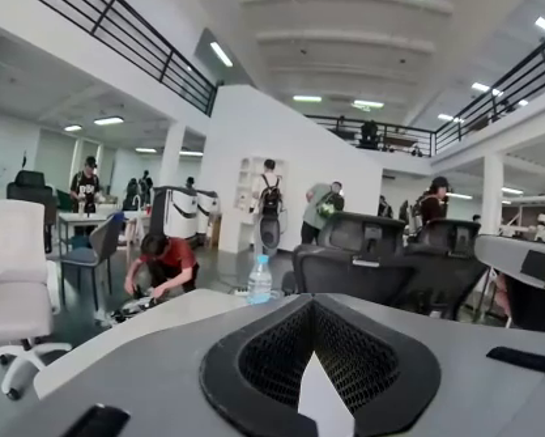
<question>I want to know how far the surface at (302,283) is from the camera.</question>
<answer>Estimated at 0.809 metres.</answer>
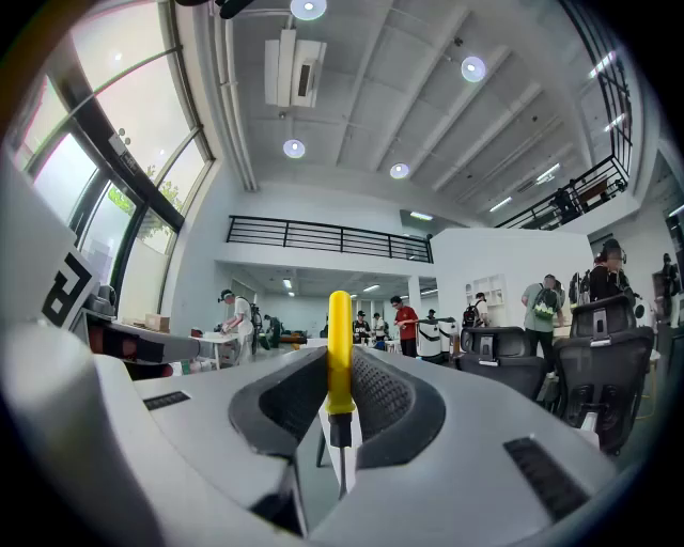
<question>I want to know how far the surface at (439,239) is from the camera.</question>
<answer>Estimated at 4.289 metres.</answer>
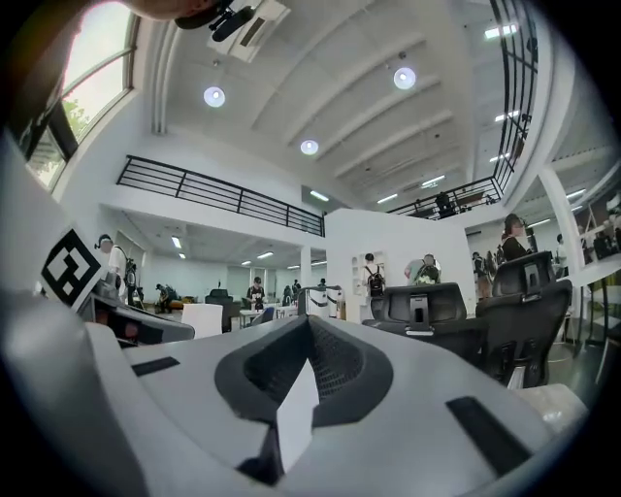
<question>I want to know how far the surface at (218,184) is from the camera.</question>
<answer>Estimated at 3.176 metres.</answer>
